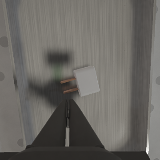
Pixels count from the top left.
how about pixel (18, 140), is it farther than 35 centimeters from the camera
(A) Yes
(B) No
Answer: (B) No
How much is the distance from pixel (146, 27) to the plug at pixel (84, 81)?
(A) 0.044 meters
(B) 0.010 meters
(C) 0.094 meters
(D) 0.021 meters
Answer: (C) 0.094 meters
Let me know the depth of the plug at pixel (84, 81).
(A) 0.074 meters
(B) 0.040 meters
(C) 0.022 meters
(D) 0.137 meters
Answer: (D) 0.137 meters
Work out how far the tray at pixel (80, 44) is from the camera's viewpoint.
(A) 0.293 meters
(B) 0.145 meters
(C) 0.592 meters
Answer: (B) 0.145 meters
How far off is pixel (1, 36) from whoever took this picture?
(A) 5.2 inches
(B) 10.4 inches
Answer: (A) 5.2 inches
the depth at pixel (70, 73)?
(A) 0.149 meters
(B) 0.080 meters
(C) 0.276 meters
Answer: (A) 0.149 meters
